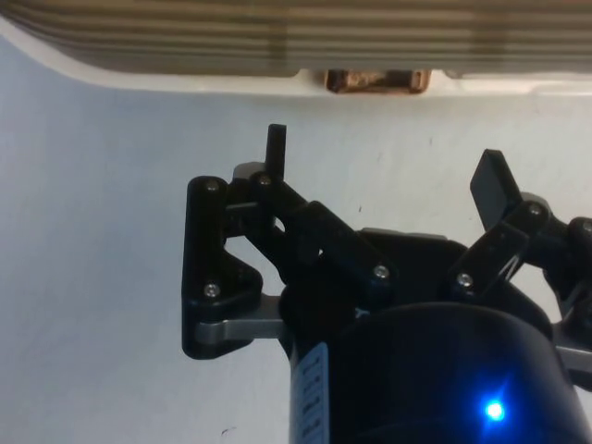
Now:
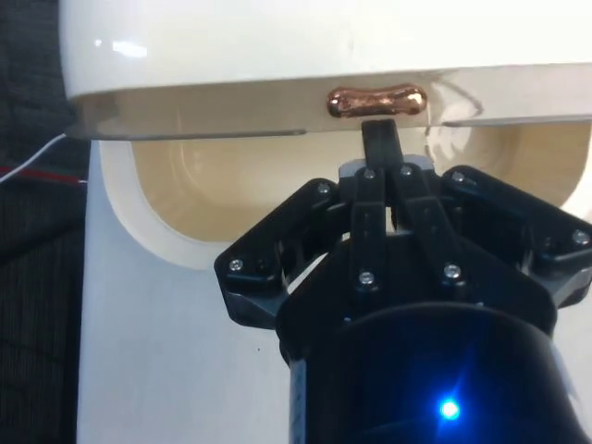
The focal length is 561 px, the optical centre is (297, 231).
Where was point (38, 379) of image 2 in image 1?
out of view
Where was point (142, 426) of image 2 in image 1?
[54, 305]
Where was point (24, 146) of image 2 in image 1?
out of view
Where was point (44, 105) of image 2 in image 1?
out of view
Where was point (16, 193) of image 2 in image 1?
out of view
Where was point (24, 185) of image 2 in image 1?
out of view
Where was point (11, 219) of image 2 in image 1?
out of view
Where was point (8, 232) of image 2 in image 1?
out of view
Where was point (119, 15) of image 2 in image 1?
out of view
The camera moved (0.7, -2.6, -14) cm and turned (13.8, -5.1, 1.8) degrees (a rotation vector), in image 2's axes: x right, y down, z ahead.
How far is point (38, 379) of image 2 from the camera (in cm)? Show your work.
In image 1: out of view, so can't triangulate
Depth ≈ 146.6 cm
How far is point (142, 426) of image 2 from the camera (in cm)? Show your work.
In image 1: (54, 305)
Lens distortion: small
Without the rotation = (54, 305) rotated by (-13.8, 5.1, -1.8) degrees = (103, 452)
Shift in x = 103 − 142 = -39 px
Pixels from centre = 103 − 297 = -194 px
Depth = (focal length × move right − pixels from centre × move ahead) ÷ shift = (561 × 0.7 − (-194) × (-14)) ÷ (-39) = (392.7 − 2716) ÷ (-39) = -2323.3 ÷ (-39) = 59.6 cm
